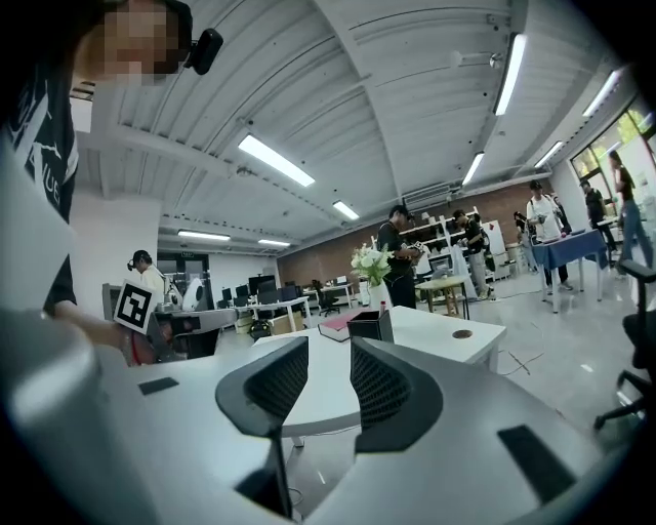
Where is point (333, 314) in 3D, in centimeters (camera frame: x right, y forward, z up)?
(13.3, 428.4, -149.2)

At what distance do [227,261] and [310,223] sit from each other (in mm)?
3152

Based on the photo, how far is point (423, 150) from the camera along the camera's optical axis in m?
2.211

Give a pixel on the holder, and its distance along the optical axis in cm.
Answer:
[366, 324], 35.1 cm

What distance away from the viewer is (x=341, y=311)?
14.530ft

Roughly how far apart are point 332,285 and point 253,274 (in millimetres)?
2917

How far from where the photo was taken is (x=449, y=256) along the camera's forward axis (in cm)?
341.4

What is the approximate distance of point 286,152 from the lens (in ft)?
6.321

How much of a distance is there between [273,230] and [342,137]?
3.428m

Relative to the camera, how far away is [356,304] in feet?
15.333

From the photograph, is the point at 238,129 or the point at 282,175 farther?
the point at 282,175

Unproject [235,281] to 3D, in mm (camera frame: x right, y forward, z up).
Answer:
(-3217, 4840, -671)

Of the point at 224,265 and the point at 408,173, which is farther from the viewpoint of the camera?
the point at 224,265

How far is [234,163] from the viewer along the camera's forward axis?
1840 millimetres

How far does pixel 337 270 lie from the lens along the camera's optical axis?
485.3 cm

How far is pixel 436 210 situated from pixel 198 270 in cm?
752.3

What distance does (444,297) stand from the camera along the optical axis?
1690 millimetres
